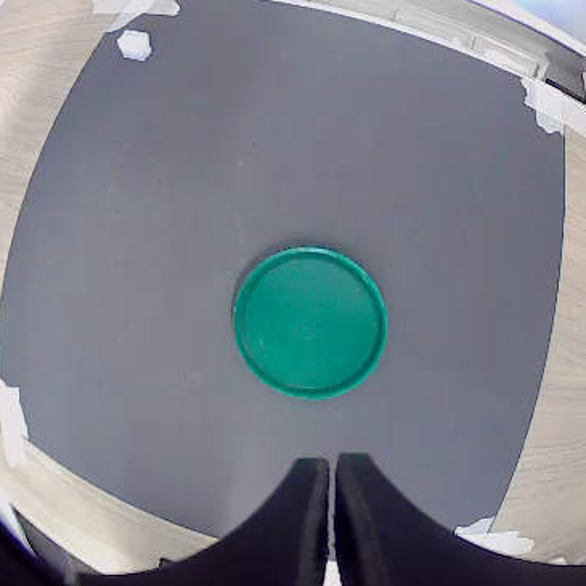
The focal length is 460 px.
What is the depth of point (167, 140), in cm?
27.3
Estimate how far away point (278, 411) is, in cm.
24.0
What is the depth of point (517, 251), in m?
0.289
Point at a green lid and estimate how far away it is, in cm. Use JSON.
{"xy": [312, 320], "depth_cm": 25.5}
